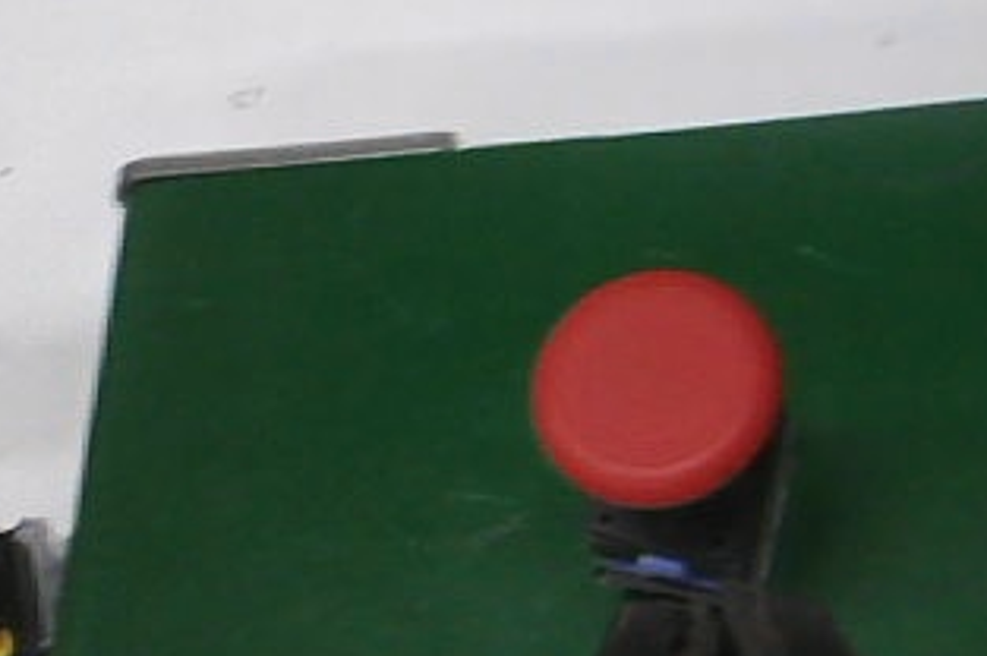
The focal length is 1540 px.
Q: For a 2.1 inches opening, is the red button near [660, 370] narrow enough?
[1] No [2] Yes
A: 2
Q: What's the z-distance of the red button near [660, 370] from the camera?
[1] 10 inches [2] 5 inches [3] 14 inches [4] 7 inches
A: 1
